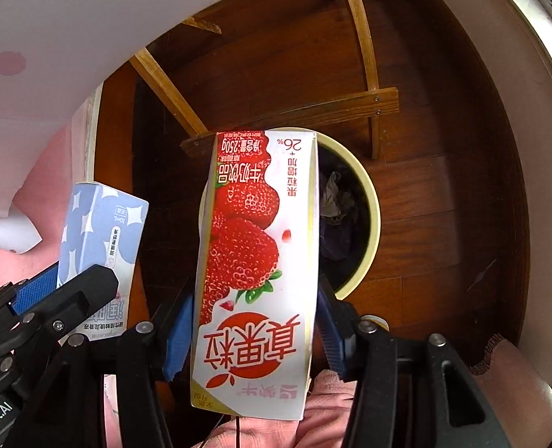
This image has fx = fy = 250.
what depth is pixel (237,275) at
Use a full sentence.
The depth of pixel (237,275) is 95 millimeters.
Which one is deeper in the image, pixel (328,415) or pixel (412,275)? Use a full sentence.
Seen from the camera, of pixel (412,275) and pixel (328,415) the further one is pixel (412,275).
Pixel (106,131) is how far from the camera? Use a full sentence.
The range from the camera to pixel (106,131) is 450 millimeters.
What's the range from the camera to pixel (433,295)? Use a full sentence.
The estimated depth of pixel (433,295) from the camera is 464 millimeters.
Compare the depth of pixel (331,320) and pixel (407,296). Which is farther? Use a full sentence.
From the camera's viewpoint, the farther of pixel (331,320) and pixel (407,296) is pixel (407,296).
